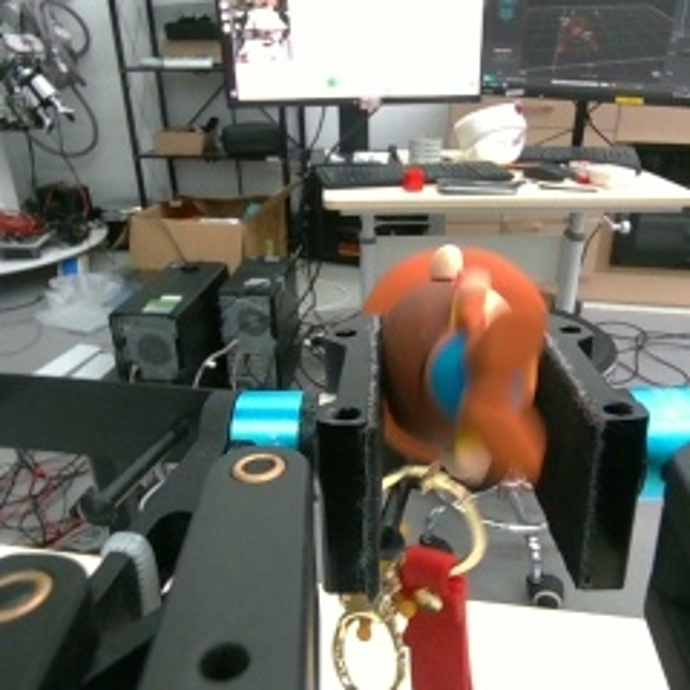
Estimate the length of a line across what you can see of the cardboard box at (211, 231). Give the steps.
Real span ≈ 61.1 cm
Edge pixels: (131, 240), (286, 224)
Span in the image = √((286 − 131)² + (240 − 224)²) = 156 px
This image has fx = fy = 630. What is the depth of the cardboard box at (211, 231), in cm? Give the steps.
Distance = focal length × real span ÷ span in the image = 630 × 61.1 ÷ 156 = 246.8 cm
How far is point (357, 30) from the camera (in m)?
1.413
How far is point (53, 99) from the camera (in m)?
2.462
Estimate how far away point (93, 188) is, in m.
3.028
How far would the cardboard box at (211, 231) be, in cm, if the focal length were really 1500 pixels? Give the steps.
Distance = focal length × real span ÷ span in the image = 1500 × 61.1 ÷ 156 = 587.5 cm
